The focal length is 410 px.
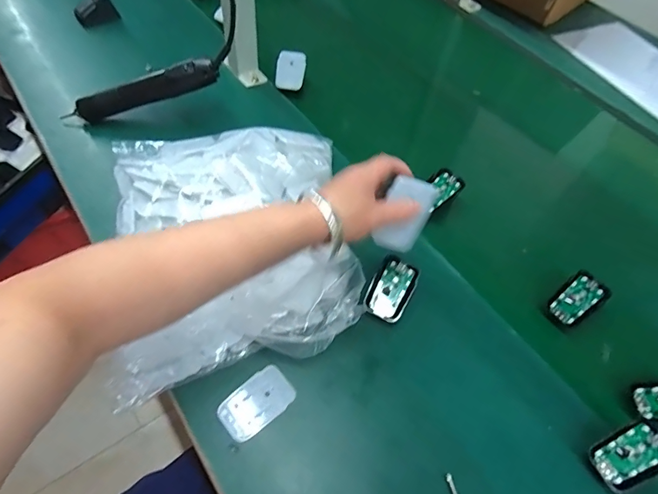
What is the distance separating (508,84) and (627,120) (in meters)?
0.393

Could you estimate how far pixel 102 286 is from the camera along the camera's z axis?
267 mm

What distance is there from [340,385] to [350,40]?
1130mm

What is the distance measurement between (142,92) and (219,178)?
0.204 m

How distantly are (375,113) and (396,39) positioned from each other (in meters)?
0.211

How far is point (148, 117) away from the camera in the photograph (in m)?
0.622

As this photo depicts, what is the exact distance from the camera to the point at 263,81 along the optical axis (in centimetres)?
67.5

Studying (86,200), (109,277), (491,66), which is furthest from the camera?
(491,66)

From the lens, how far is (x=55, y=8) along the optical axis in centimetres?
76.9

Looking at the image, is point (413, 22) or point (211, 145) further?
point (413, 22)

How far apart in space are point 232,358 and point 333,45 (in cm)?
114.8

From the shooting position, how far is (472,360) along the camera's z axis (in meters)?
0.457

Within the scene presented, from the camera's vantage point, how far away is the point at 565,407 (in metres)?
0.434

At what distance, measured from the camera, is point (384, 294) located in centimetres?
46.4

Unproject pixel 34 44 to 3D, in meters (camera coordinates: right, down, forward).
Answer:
(-0.508, -0.350, 0.705)

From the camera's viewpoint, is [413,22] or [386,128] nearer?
[413,22]

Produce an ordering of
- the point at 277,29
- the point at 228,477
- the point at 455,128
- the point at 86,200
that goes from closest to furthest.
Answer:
the point at 228,477 < the point at 86,200 < the point at 455,128 < the point at 277,29

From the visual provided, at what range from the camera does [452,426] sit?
1.397ft

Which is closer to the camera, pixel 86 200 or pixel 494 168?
pixel 86 200

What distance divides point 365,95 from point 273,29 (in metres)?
0.791

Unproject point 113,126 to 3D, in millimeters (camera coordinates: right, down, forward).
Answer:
(-318, -178, 604)

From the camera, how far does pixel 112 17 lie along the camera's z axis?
2.402 feet

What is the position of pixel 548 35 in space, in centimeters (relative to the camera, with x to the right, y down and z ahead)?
(46.7, -44.9, 86.9)
